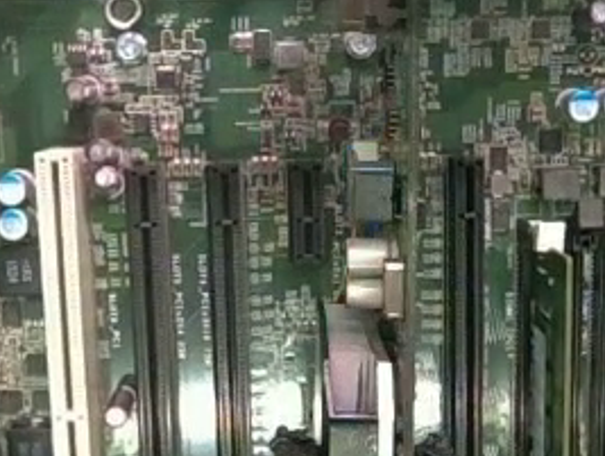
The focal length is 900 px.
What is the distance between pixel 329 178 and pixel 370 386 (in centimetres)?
10.0

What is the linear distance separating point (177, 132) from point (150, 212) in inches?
0.85

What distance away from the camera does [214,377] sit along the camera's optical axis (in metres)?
0.239

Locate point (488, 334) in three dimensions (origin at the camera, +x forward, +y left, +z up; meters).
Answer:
(0.237, -0.049, -0.028)

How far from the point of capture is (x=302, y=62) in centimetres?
22.6

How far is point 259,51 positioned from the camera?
0.227 m

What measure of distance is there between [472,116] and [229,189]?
0.215 ft

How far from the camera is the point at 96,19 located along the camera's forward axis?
0.741ft

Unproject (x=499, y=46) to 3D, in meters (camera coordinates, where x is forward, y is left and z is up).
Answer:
(0.227, -0.051, 0.047)

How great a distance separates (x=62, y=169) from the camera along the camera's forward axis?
21.8 cm

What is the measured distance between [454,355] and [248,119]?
0.270 feet

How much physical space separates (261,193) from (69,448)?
0.266 feet

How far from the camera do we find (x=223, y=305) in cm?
23.6

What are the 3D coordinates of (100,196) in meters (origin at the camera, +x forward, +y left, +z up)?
(0.231, 0.052, 0.008)

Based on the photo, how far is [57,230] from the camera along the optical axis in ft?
0.730

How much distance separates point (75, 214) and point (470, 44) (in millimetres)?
108

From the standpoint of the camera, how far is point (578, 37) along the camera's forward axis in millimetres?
227

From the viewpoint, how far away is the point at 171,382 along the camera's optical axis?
23.9 centimetres
